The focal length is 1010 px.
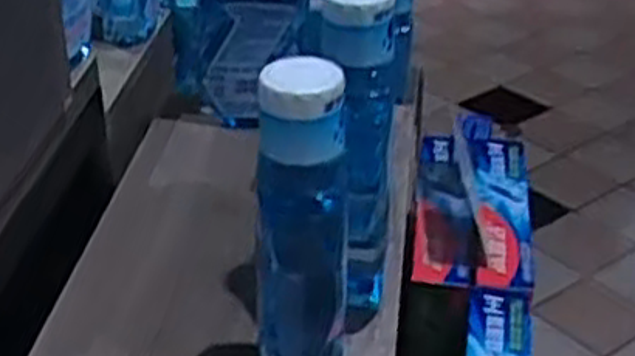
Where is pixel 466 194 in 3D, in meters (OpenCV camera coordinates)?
(0.122, 0.013, 0.851)

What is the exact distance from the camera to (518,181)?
0.888m

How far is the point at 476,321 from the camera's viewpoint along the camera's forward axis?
0.731 metres

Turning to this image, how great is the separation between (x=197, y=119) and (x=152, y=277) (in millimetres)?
202

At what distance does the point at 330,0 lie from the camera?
505mm

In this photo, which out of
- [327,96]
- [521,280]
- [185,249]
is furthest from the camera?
[521,280]

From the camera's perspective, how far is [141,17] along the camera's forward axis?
0.787m

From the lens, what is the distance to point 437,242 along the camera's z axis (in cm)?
80.9

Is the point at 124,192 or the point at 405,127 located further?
the point at 405,127

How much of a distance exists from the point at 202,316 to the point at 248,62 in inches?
9.18

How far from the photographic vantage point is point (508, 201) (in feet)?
2.822

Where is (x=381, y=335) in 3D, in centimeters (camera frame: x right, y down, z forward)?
(3.6, 8.9, 58.4)

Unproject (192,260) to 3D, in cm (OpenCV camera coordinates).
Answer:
(-7.8, 5.2, 63.2)

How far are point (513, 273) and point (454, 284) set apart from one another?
0.047 meters

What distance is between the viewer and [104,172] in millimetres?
682

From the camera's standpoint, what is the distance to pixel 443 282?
77.6 cm

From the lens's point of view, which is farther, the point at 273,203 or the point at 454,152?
the point at 454,152

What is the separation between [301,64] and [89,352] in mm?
238

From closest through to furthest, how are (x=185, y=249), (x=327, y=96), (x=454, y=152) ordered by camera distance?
(x=327, y=96) → (x=185, y=249) → (x=454, y=152)

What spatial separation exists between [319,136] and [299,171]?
0.018m

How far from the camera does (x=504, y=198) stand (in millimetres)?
860

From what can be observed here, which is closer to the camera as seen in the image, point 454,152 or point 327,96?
point 327,96
